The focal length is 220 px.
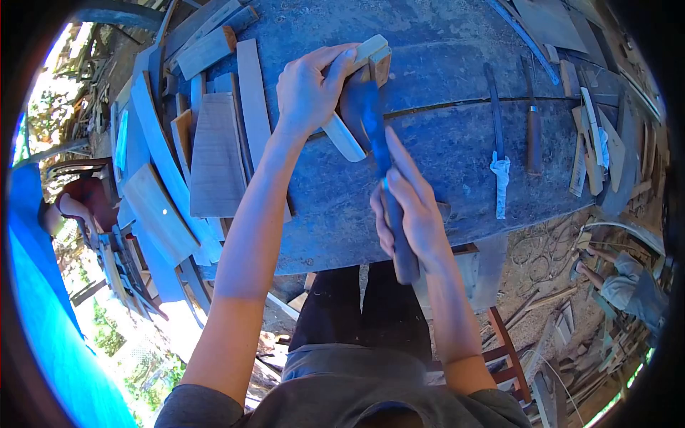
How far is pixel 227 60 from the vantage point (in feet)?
1.136

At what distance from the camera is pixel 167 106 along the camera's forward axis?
1.266ft

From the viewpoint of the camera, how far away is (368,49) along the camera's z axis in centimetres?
20.1

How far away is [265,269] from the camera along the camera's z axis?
0.783 ft

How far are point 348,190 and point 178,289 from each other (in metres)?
0.519

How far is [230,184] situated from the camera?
13.81 inches

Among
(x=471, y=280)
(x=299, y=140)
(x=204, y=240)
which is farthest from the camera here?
(x=471, y=280)

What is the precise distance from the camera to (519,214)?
0.359 m

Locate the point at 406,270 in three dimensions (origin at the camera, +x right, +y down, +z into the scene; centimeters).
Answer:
(7.8, 7.0, 26.3)

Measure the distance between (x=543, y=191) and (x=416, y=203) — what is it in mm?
378

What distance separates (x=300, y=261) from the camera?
46.8cm

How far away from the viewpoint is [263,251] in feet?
0.757

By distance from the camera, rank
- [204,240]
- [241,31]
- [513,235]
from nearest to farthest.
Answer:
[241,31], [204,240], [513,235]

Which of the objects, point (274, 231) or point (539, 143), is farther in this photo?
point (539, 143)

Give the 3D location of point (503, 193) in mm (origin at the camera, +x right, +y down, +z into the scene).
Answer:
(307, -42, 343)

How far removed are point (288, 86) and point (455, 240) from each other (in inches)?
15.59

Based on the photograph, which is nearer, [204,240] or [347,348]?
[347,348]

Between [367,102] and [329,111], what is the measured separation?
5.4 cm

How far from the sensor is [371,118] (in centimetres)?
24.3

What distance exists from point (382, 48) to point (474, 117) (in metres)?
0.226

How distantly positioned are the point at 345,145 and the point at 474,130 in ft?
0.855

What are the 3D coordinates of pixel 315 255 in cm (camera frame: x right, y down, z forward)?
(-6.3, 8.8, 46.0)

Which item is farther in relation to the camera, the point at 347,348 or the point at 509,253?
the point at 509,253
